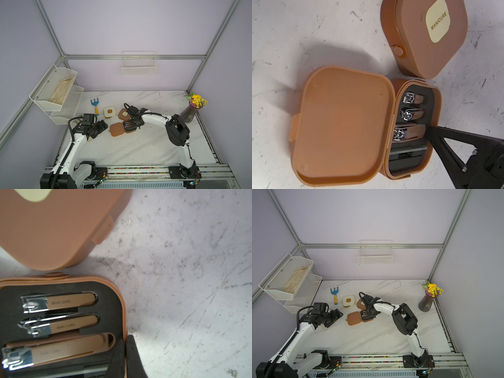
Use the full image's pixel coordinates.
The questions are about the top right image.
[INFO] estimated depth of the point at x=374, y=17: 26 centimeters.
[INFO] camera-to-point at x=283, y=154 distance: 20 centimeters.
[INFO] lens-to-closed brown case at x=425, y=17 distance: 28 centimeters.
[INFO] the open brown case at x=341, y=126 ↔ the point at x=390, y=185 distance: 14 centimeters.
[INFO] distance from camera to the point at x=276, y=11: 18 centimeters.
[INFO] the open brown case at x=341, y=126 depth (from camera): 23 centimeters.
